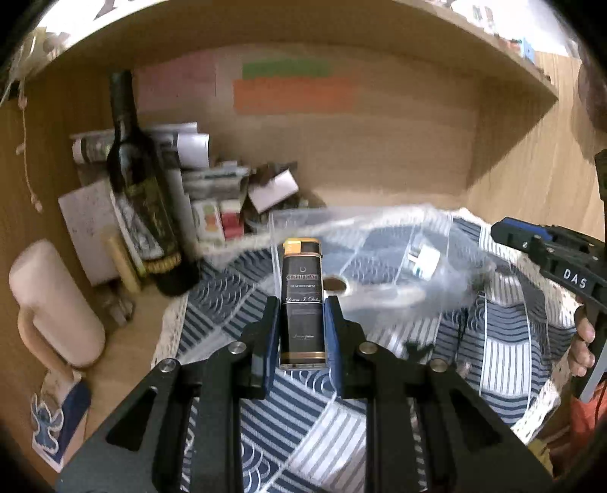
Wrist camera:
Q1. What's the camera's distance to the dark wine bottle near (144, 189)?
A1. 19.6 centimetres

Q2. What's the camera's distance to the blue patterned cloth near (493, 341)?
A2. 20.0 centimetres

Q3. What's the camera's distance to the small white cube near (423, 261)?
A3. 28.7 centimetres

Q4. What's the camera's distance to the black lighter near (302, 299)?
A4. 12.1 centimetres

